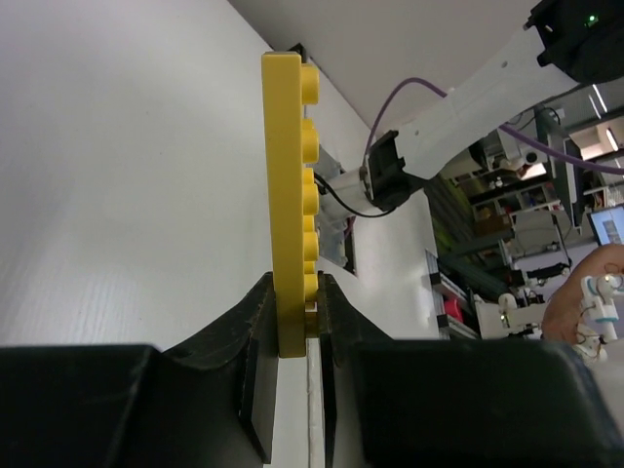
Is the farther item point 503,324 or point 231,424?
point 503,324

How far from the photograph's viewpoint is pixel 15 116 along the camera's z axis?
10.46 inches

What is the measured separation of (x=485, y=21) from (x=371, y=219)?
15.92 inches

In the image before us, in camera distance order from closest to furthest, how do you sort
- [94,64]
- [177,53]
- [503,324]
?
[94,64]
[177,53]
[503,324]

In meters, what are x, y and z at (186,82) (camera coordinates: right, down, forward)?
(-0.144, -0.170, 0.424)

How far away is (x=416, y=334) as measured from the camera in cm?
76.8

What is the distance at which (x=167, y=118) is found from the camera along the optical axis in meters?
0.38

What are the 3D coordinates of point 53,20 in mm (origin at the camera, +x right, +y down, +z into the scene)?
(-216, -175, 311)

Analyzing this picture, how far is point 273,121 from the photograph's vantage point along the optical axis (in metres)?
0.10

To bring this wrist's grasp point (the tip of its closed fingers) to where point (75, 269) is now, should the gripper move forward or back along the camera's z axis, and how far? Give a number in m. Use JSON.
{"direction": "forward", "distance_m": 0.121}

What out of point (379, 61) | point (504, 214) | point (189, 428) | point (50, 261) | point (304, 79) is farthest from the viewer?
point (504, 214)

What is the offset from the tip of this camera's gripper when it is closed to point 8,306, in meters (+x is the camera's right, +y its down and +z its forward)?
(-0.181, 0.026, 0.082)

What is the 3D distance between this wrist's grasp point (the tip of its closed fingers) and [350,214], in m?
0.44

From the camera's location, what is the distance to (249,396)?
0.07m

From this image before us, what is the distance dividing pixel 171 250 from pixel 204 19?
0.32 m

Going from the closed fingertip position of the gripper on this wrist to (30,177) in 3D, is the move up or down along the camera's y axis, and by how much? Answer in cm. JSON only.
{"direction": "up", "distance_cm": 5.8}

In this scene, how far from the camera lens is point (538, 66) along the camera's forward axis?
34.5 centimetres

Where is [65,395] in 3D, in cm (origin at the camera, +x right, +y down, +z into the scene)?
(-2.1, 1.3, 3.1)

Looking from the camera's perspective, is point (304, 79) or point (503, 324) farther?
point (503, 324)

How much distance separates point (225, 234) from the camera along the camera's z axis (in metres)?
0.41

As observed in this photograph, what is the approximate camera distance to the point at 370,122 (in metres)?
0.87

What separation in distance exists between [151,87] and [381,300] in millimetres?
482

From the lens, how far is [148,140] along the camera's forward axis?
0.36 metres

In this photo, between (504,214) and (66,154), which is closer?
(66,154)

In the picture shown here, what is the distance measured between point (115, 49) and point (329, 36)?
0.43m

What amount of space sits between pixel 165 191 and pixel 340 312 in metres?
0.30

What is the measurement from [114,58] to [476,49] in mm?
640
